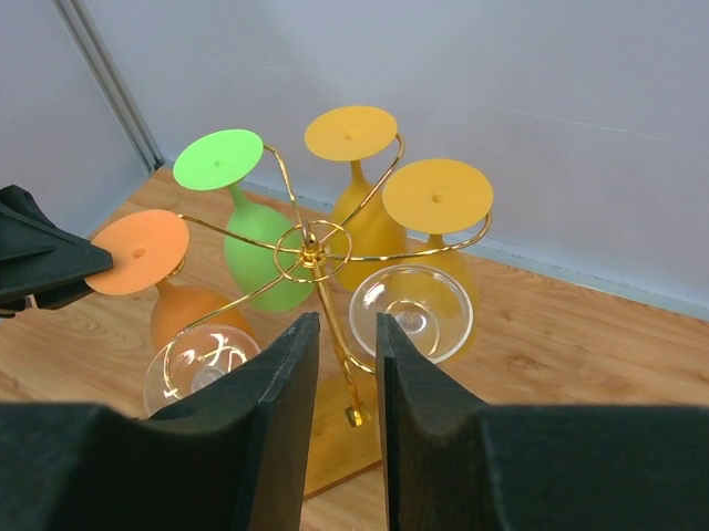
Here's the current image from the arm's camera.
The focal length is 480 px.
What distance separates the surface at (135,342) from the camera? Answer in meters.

0.687m

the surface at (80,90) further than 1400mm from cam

No

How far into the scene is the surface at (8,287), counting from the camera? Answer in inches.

12.4in

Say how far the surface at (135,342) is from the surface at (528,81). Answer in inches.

24.4in

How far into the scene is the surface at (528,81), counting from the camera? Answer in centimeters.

52.7cm

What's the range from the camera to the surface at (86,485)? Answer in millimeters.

33mm

